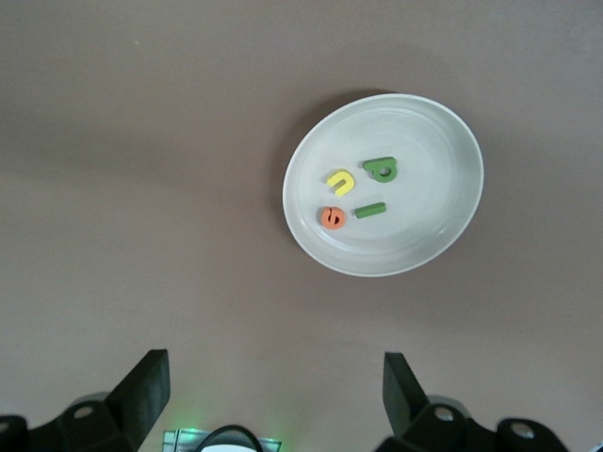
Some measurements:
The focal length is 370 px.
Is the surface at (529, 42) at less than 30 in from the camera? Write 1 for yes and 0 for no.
1
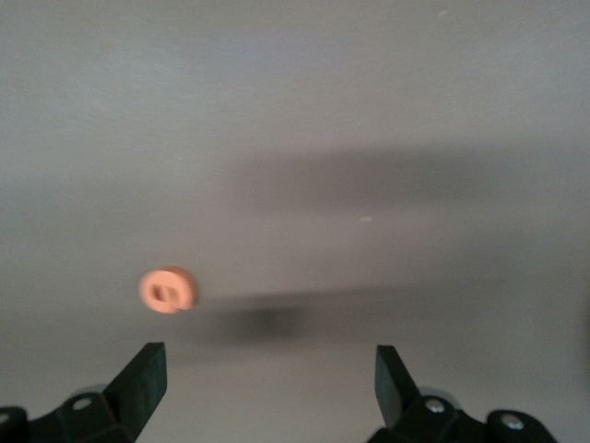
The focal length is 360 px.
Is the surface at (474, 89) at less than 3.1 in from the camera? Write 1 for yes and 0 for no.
0
